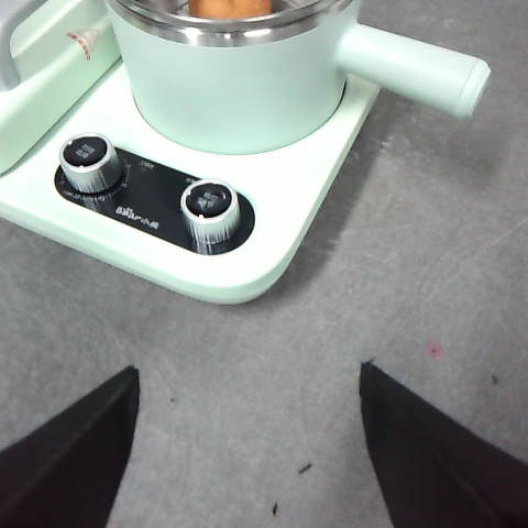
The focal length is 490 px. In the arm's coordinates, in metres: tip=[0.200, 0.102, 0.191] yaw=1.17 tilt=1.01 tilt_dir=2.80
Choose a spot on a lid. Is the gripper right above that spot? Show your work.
Lid: pixel (165, 19)
Spot straight below the gripper: (275, 513)
Gap right in the picture ~ -0.045 m
Gap up in the picture ~ 0.204 m
Picture right, in the arm's axes = (cos(yaw), sin(yaw)) = (cos(1.17), sin(1.17)) = (0.390, 0.921)
Picture up, in the arm's axes = (-sin(yaw), cos(yaw)) = (-0.921, 0.390)
Move = gap right * picture right + gap up * picture up = -0.045 * (0.390, 0.921) + 0.204 * (-0.921, 0.390) = (-0.205, 0.038) m
New position = tip + move = (0.200, 0.102) + (-0.205, 0.038) = (-0.005, 0.140) m
Distance to move = sqrt((-0.205)**2 + 0.038**2) = 0.208 m
Lined up (within 0.02 m)? 0.208 >= 0.02, so no
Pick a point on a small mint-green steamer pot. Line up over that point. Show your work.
Small mint-green steamer pot: pixel (241, 85)
Spot straight below the gripper: (275, 513)
Gap right in the picture ~ -0.009 m
Gap up in the picture ~ 0.196 m
Picture right, in the arm's axes = (cos(yaw), sin(yaw)) = (cos(1.17), sin(1.17)) = (0.390, 0.921)
Picture up, in the arm's axes = (-sin(yaw), cos(yaw)) = (-0.921, 0.390)
Move = gap right * picture right + gap up * picture up = -0.009 * (0.390, 0.921) + 0.196 * (-0.921, 0.390) = (-0.184, 0.068) m
New position = tip + move = (0.200, 0.102) + (-0.184, 0.068) = (0.016, 0.170) m
Distance to move = sqrt((-0.184)**2 + 0.068**2) = 0.196 m
Already lined up (within 0.02 m)? 0.196 >= 0.02, so no
